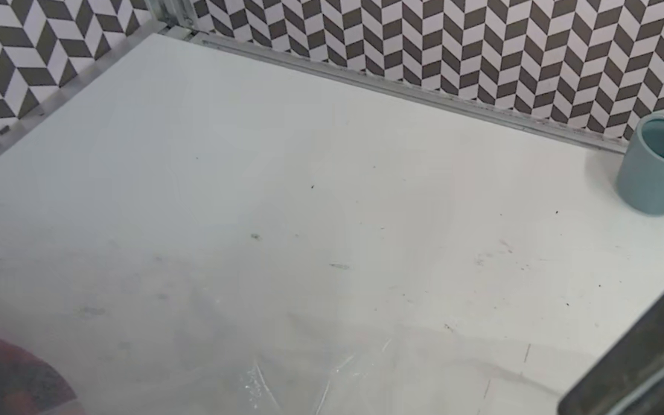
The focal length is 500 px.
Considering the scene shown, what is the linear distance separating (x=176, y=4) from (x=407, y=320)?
47.7 cm

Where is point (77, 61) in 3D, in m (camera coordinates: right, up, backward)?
(-0.244, 0.142, -0.622)

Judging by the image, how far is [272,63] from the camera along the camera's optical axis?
0.65 m

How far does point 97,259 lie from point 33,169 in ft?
0.39

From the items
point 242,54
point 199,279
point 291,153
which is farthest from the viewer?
point 242,54

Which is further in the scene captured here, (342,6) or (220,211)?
(342,6)

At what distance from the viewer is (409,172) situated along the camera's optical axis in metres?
0.51

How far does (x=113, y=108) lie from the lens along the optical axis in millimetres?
590

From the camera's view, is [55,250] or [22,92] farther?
[22,92]

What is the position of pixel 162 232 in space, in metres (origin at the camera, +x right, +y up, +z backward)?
(-0.132, -0.019, -0.494)

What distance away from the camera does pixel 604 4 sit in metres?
0.46

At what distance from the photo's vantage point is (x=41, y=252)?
1.615ft

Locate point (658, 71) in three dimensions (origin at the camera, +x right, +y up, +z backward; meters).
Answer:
(0.359, 0.144, -0.477)

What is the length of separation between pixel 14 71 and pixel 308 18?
0.906ft

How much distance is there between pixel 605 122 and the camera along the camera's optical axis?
549 millimetres

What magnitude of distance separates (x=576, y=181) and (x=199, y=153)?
0.38 metres

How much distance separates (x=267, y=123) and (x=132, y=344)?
9.22 inches

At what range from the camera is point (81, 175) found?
541 mm

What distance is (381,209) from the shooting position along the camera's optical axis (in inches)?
18.98

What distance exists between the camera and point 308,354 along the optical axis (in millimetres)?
405

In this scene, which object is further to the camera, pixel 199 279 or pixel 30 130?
pixel 30 130

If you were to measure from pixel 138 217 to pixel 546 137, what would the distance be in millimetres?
418

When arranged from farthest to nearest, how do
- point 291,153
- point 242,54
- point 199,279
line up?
point 242,54, point 291,153, point 199,279
